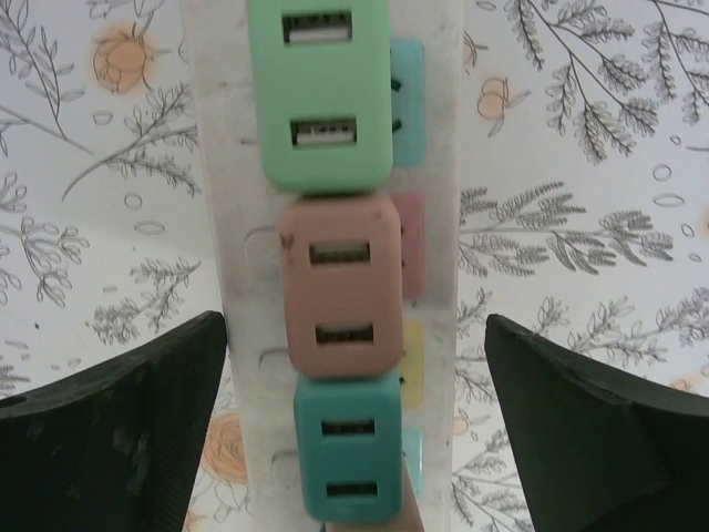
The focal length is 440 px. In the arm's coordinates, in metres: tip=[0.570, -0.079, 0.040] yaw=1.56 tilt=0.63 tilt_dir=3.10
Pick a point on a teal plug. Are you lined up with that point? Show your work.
Teal plug: at (346, 460)
Spot straight below the gripper: (353, 321)
Offset right in the picture ~ -0.003 m
Offset up in the picture ~ -0.016 m
Picture right, in the arm's axes = (cos(yaw), sin(yaw)) = (cos(1.56), sin(1.56)) = (0.011, 1.000)
Picture up, in the arm's axes = (-sin(yaw), cos(yaw)) = (-1.000, 0.011)
Move = offset right * picture right + offset up * picture up = -0.003 * (0.011, 1.000) + (-0.016) * (-1.000, 0.011) = (0.016, -0.003) m
New position = tip + move = (0.570, -0.079) + (0.016, -0.003) = (0.586, -0.082) m
Distance to move = sqrt(0.016**2 + (-0.003)**2) = 0.016 m
Lined up (within 0.02 m)? 0.016 < 0.02, so yes
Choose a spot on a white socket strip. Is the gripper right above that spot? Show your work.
White socket strip: at (222, 222)
Spot straight below the gripper: (353, 321)
Offset right in the picture ~ -0.039 m
Offset up in the picture ~ 0.037 m
Picture right, in the arm's axes = (cos(yaw), sin(yaw)) = (cos(1.56), sin(1.56)) = (0.011, 1.000)
Picture up, in the arm's axes = (-sin(yaw), cos(yaw)) = (-1.000, 0.011)
Move = offset right * picture right + offset up * picture up = -0.039 * (0.011, 1.000) + 0.037 * (-1.000, 0.011) = (-0.037, -0.039) m
New position = tip + move = (0.570, -0.079) + (-0.037, -0.039) = (0.533, -0.118) m
Distance to move = sqrt((-0.037)**2 + (-0.039)**2) = 0.054 m
Lined up (within 0.02 m)? 0.054 >= 0.02, so no
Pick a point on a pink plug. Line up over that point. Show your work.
Pink plug: at (340, 283)
Spot straight below the gripper: (353, 321)
Offset right in the picture ~ -0.003 m
Offset up in the picture ~ 0.029 m
Picture right, in the arm's axes = (cos(yaw), sin(yaw)) = (cos(1.56), sin(1.56)) = (0.011, 1.000)
Picture up, in the arm's axes = (-sin(yaw), cos(yaw)) = (-1.000, 0.011)
Move = offset right * picture right + offset up * picture up = -0.003 * (0.011, 1.000) + 0.029 * (-1.000, 0.011) = (-0.029, -0.003) m
New position = tip + move = (0.570, -0.079) + (-0.029, -0.003) = (0.541, -0.082) m
Distance to move = sqrt((-0.029)**2 + (-0.003)**2) = 0.029 m
Lined up before the move (within 0.02 m)? 0.029 >= 0.02, so no
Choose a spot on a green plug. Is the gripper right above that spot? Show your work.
Green plug: at (321, 94)
Spot straight below the gripper: (353, 321)
Offset right in the picture ~ -0.007 m
Offset up in the picture ~ 0.067 m
Picture right, in the arm's axes = (cos(yaw), sin(yaw)) = (cos(1.56), sin(1.56)) = (0.011, 1.000)
Picture up, in the arm's axes = (-sin(yaw), cos(yaw)) = (-1.000, 0.011)
Move = offset right * picture right + offset up * picture up = -0.007 * (0.011, 1.000) + 0.067 * (-1.000, 0.011) = (-0.067, -0.006) m
New position = tip + move = (0.570, -0.079) + (-0.067, -0.006) = (0.503, -0.085) m
Distance to move = sqrt((-0.067)**2 + (-0.006)**2) = 0.067 m
Lined up (within 0.02 m)? 0.067 >= 0.02, so no
